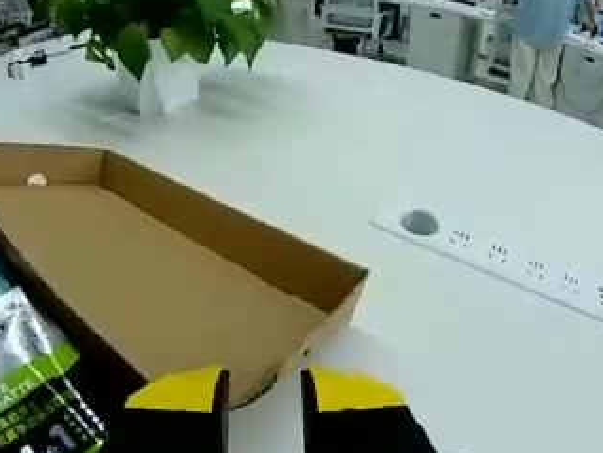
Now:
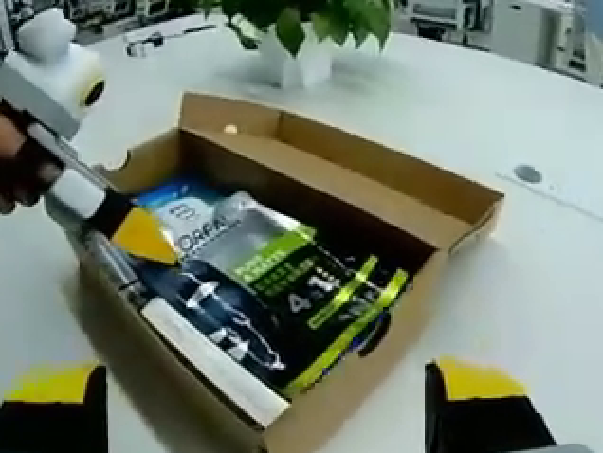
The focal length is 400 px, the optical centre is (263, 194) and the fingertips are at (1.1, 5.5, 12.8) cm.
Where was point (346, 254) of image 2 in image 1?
[98, 401]
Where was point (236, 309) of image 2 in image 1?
out of view
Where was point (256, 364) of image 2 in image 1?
out of view
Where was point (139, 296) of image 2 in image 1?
out of view
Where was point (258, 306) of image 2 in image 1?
out of view
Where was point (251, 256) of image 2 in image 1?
out of view
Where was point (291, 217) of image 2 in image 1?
[59, 329]
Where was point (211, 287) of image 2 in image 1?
out of view
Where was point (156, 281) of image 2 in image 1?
out of view
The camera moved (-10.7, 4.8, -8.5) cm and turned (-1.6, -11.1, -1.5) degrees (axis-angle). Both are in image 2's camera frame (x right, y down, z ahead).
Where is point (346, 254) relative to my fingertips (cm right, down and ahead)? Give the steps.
Match in image 1: (98, 401)
Lens distortion: too large to triangulate
Depth ≈ 26.6 cm
Right of the camera = (x - centre x) × depth / focal length = (346 - 263) × 26.6 / 400 = 5.5 cm
Down from the camera = (y - centre y) × depth / focal length = (254 - 194) × 26.6 / 400 = 4.0 cm
Offset = (right, down, depth) - fingertips = (5.5, 4.0, 26.6) - (1.1, 5.5, 12.8) = (4.4, -1.5, 13.8) cm
Is that point where the fingertips would close? no
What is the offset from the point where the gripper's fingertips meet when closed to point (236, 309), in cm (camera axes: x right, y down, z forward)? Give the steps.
Match in image 1: out of view, so can't triangulate
Depth ≈ 23.3 cm
Right of the camera ≈ -1.7 cm
Down from the camera ≈ 6.9 cm
Offset = (right, down, depth) - fingertips = (-1.7, 6.9, 23.3) - (1.1, 5.5, 12.8) = (-2.8, 1.4, 10.5) cm
Is that point where the fingertips would close? no
